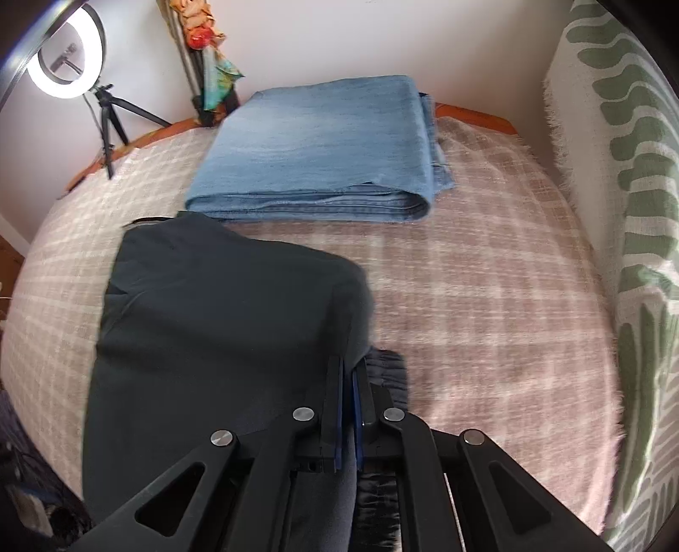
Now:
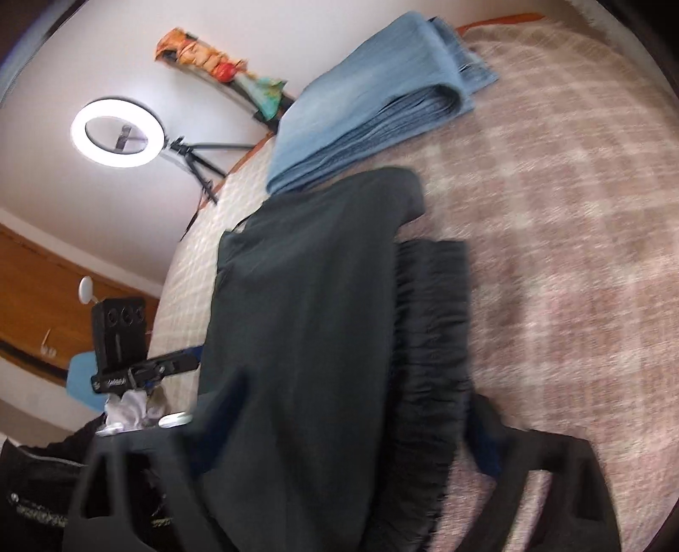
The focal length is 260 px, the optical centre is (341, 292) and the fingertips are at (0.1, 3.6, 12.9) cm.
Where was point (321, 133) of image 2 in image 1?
[267, 167]
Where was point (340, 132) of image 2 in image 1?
[293, 182]
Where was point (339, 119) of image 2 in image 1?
[294, 160]
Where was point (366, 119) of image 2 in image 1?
[329, 187]
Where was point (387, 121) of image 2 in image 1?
[347, 197]
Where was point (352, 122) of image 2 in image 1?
[309, 176]
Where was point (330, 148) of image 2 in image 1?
[277, 196]
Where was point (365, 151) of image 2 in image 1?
[309, 214]
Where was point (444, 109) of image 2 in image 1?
[403, 208]
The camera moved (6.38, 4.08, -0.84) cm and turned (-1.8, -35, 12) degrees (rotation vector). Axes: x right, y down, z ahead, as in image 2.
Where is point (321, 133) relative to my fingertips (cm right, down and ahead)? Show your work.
Same point in image 1: (267, 167)
Lens distortion: too large to triangulate
Depth ≈ 22.0 cm
Right of the camera ≈ -2.0 cm
Down from the camera ≈ -15.5 cm
From the fingertips = (right, down, depth) − fingertips = (-2.0, -15.5, 22.0) − (0.1, 3.6, 12.9) = (-2.1, -19.1, 9.1) cm
Between the fingers? no
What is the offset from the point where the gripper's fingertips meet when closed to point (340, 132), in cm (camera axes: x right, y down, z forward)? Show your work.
Same point in image 1: (293, 182)
Lens distortion: noticeable, but triangulation still works here
Without the rotation = (293, 182) rotated by (1.8, 35, -12) degrees = (433, 162)
Disparity in x = 433 − 340 = 93 px
Pixels from centre = 433 − 341 = 92 px
Depth = (focal length × move right − pixels from centre × move ahead) / disparity = (260 × 6.38 − 92 × (-0.84)) / 93 = (1658.8 − (-77.28)) / 93 = 1736.08 / 93 = 18.7 cm
Right of the camera ≈ -0.2 cm
Down from the camera ≈ -13.3 cm
From the fingertips = (right, down, depth) − fingertips = (-0.2, -13.3, 18.7) − (0.1, 3.6, 12.9) = (-0.3, -16.9, 5.8) cm
Between the fingers? no
